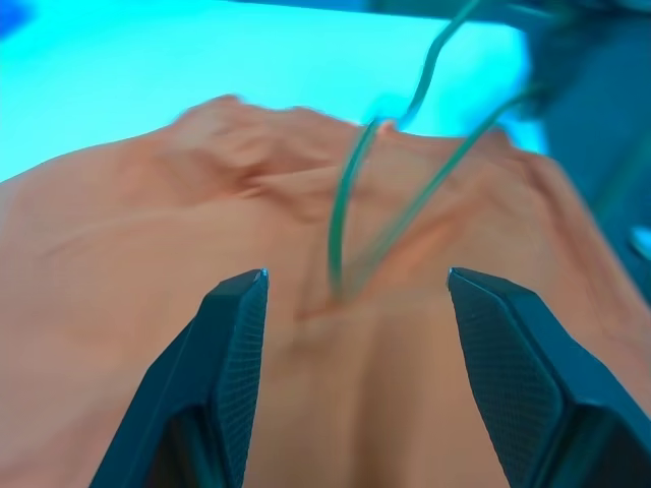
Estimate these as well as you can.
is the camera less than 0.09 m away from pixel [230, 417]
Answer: yes
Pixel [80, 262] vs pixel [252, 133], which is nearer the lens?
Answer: pixel [80, 262]
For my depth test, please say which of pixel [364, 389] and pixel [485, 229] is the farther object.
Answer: pixel [485, 229]
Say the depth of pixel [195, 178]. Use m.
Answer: 0.254
